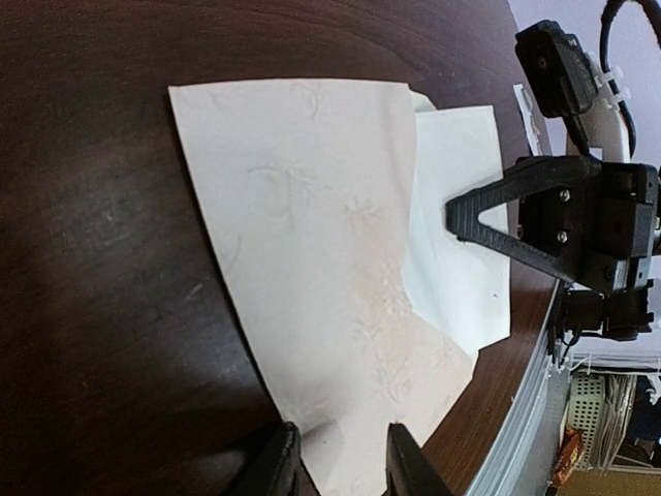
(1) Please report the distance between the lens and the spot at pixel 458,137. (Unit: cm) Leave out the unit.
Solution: 15.4
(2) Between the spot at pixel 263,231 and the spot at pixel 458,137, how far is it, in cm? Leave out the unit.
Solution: 11.2
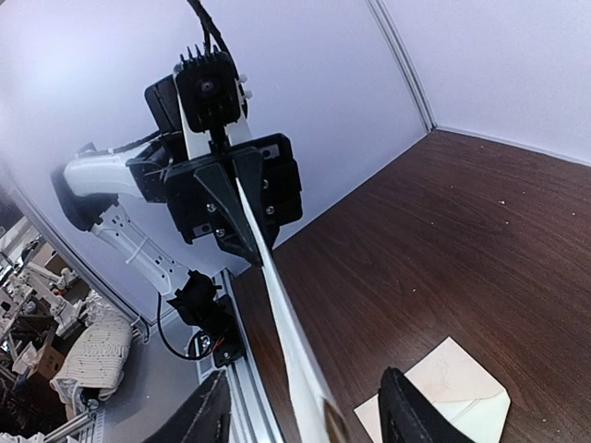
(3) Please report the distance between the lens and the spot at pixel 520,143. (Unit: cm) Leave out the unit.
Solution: 57.4
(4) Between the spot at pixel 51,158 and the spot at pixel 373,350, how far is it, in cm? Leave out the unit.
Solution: 75.8
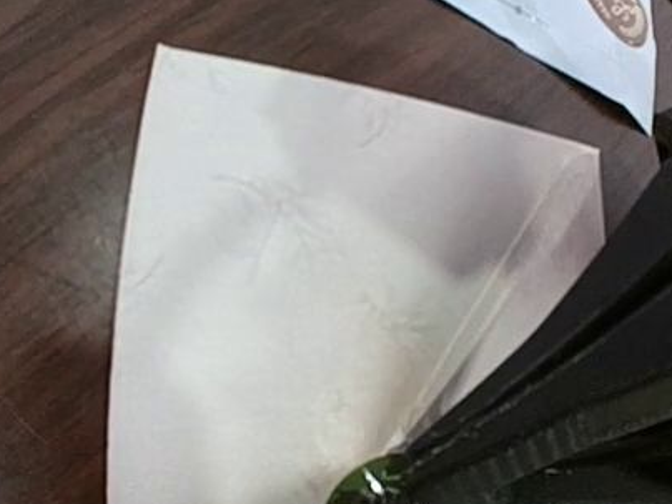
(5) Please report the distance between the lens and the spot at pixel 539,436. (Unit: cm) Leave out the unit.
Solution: 7.8
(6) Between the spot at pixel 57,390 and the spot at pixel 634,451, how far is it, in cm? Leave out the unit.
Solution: 10.4
